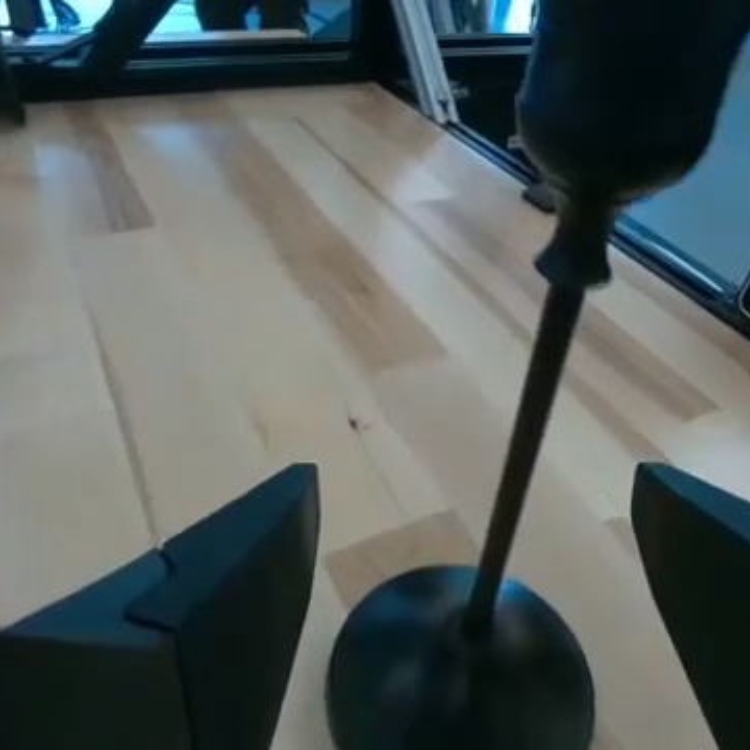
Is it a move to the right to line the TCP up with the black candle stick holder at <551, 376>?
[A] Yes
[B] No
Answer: A
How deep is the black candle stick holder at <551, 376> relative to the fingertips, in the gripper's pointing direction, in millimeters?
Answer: 6 millimeters
